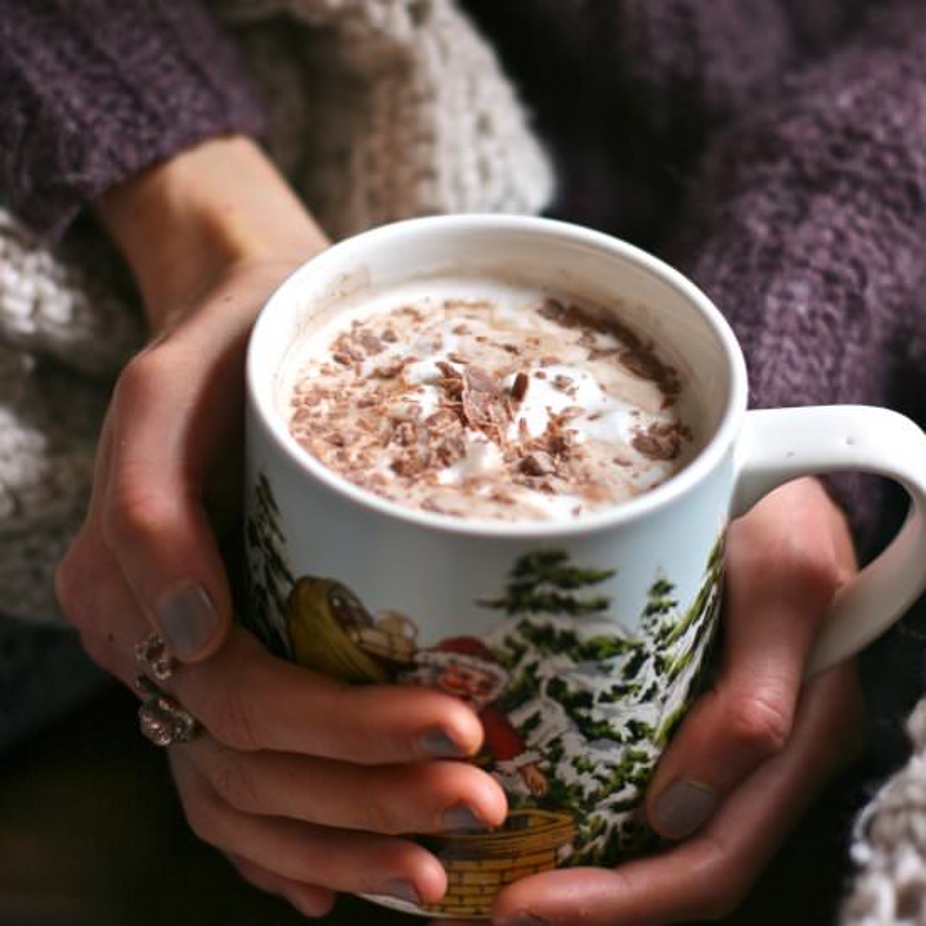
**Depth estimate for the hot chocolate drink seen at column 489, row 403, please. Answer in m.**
~0.374m

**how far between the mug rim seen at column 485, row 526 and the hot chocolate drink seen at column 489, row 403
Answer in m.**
~0.043m

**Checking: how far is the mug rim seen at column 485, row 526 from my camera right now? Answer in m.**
~0.337m

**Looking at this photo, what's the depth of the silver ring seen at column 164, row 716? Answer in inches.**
~15.9in

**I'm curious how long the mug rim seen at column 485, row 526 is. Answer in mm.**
~85mm

